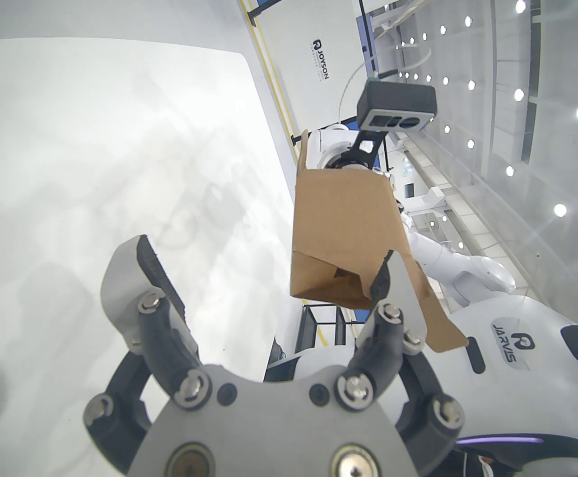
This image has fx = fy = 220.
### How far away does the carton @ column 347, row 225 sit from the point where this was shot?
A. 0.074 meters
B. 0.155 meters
B

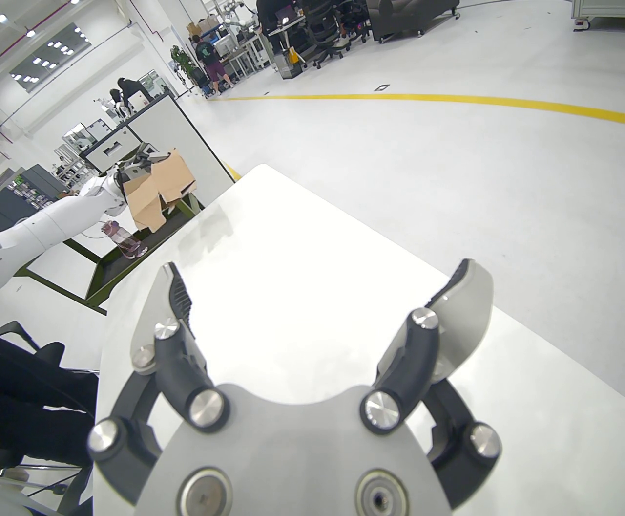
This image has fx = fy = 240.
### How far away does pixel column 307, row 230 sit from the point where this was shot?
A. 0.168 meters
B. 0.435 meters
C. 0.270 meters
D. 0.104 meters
B

